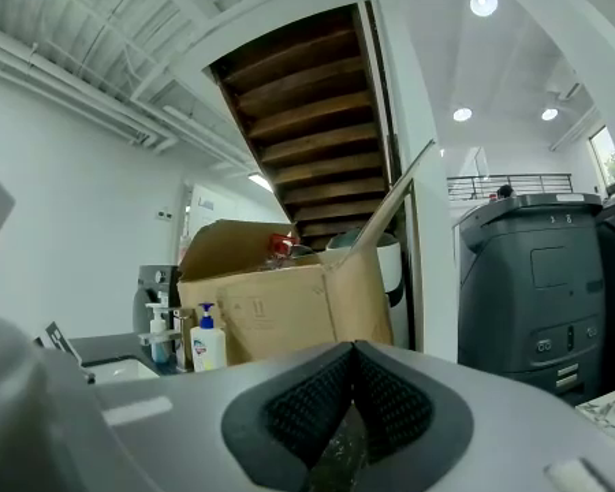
<question>i need the depth for the dark grey bin at (547, 282)
Use centimetres.</question>
<answer>Approximately 36.2 centimetres.</answer>
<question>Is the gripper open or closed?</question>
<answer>The gripper is closed, with its finger tips together.</answer>
<question>Report the depth value at the spot at pixel (234, 69). Use centimetres.</question>
<answer>Approximately 142.8 centimetres.</answer>
<question>Now determine: the spot at pixel (319, 70) or the spot at pixel (207, 295), which is farther from the camera?</question>
<answer>The spot at pixel (319, 70).</answer>
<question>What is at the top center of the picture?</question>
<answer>It is the underside of a brown wooden staircase.</answer>
<question>farther from camera: the spot at pixel (305, 286) than the spot at pixel (439, 193)? (Y/N)</question>
<answer>N.</answer>
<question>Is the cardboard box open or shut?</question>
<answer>Open, flaps up</answer>
